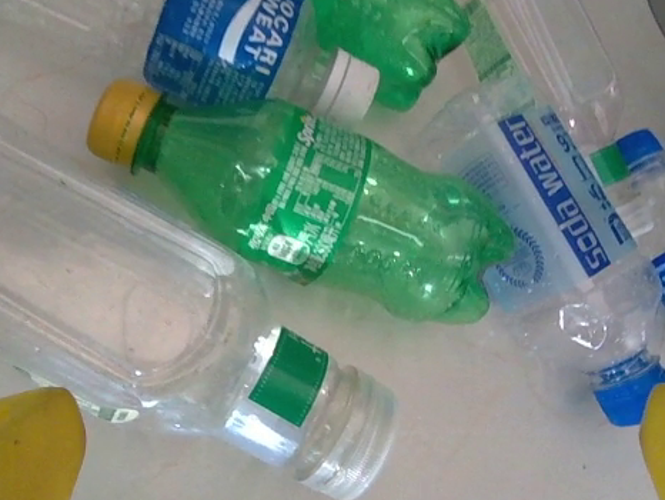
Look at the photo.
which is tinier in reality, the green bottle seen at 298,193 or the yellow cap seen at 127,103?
the yellow cap

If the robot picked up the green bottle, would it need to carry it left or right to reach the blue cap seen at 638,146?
right

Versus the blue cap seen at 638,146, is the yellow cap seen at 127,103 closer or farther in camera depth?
closer

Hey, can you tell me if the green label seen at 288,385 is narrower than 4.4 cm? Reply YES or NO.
YES

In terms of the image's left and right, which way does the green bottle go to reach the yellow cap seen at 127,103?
left

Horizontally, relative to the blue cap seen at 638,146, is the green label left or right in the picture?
left

